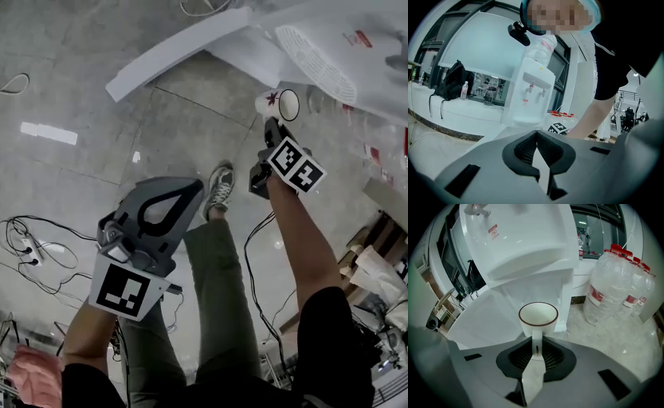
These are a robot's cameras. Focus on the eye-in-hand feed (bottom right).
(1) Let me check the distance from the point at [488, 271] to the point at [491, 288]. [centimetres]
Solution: 7.7 cm.
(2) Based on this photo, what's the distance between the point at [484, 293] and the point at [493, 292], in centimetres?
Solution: 4.0 cm.
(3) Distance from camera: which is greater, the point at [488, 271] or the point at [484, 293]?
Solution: The point at [484, 293].
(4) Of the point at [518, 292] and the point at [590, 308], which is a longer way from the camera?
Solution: The point at [590, 308].
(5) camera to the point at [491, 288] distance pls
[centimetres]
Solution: 21.9 cm.
